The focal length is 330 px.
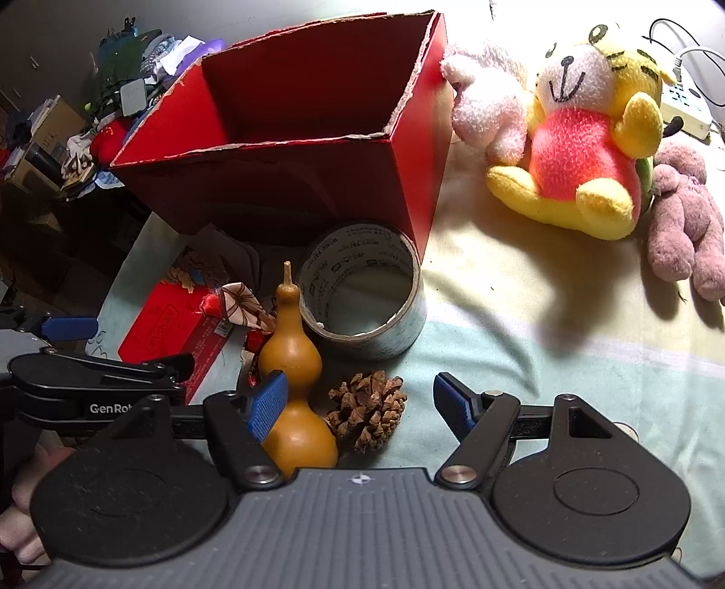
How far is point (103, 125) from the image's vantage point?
0.607 metres

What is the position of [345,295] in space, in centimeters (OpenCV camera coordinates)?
(-1.4, 0.2, 26.7)

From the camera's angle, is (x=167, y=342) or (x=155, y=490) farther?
(x=167, y=342)

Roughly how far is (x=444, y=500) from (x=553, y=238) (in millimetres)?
253

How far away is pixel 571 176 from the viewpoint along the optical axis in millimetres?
184

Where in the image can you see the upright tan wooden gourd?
(295, 389)

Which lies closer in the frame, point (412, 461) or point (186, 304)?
point (412, 461)

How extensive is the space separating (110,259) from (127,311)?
1245 mm

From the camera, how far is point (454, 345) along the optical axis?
0.762 feet

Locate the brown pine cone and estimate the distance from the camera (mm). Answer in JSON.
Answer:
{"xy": [368, 407], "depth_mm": 181}

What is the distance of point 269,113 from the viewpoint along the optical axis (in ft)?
1.270

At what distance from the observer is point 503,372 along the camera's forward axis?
8.45 inches

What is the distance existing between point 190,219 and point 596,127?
355 millimetres

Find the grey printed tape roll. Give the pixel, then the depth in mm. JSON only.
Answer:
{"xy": [367, 308], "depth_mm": 259}

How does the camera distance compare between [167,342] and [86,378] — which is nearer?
[86,378]

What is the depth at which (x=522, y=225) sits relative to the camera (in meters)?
0.255

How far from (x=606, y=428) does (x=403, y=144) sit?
0.159m

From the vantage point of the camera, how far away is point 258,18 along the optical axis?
0.601 metres

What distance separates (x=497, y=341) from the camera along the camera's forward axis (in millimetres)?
224

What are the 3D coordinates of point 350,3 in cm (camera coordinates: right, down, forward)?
(-2.8, -62.3, 52.7)
